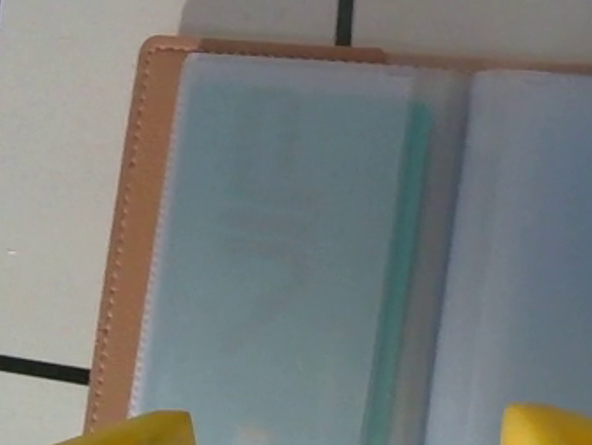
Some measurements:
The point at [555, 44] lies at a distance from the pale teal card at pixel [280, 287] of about 74 millimetres.
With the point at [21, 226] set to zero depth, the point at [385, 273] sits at -43 millimetres.
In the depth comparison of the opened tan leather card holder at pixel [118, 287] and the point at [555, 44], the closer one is the point at [555, 44].
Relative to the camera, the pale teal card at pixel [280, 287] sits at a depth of 144 millimetres.
